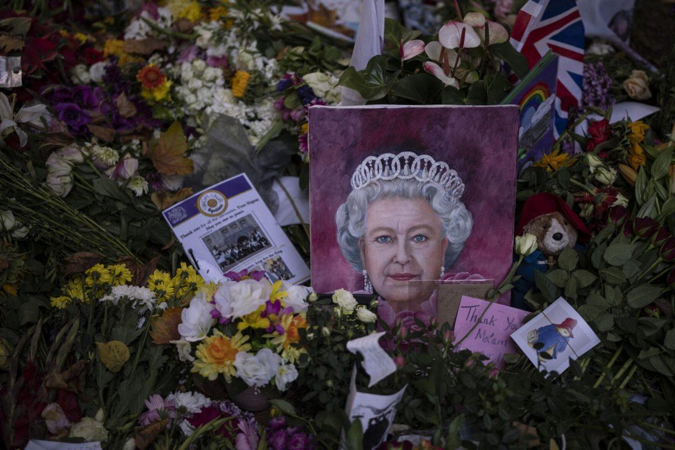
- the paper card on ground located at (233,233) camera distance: 150 centimetres
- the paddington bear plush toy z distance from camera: 136 centimetres
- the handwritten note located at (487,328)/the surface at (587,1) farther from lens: the surface at (587,1)
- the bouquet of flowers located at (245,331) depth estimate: 119 centimetres
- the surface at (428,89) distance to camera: 136 centimetres
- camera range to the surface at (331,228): 136 centimetres
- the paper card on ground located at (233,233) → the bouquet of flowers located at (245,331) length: 36 centimetres
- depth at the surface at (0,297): 134 centimetres
